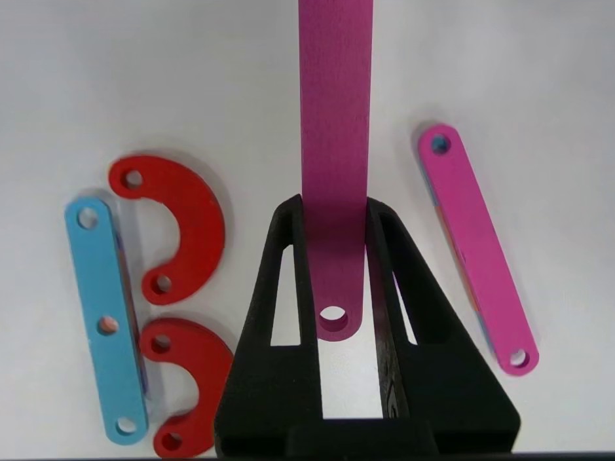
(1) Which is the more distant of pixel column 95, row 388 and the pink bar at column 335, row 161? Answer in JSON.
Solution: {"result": "pixel column 95, row 388"}
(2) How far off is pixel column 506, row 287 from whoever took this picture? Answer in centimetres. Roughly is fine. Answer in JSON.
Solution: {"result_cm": 20}
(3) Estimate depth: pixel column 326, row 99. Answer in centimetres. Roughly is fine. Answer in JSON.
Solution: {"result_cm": 11}
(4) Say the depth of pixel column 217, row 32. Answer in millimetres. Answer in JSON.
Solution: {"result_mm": 195}
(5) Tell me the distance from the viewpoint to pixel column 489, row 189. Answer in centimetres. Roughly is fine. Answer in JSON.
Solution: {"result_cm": 21}
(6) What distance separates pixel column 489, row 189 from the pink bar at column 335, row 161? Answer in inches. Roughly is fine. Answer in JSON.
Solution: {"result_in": 5}
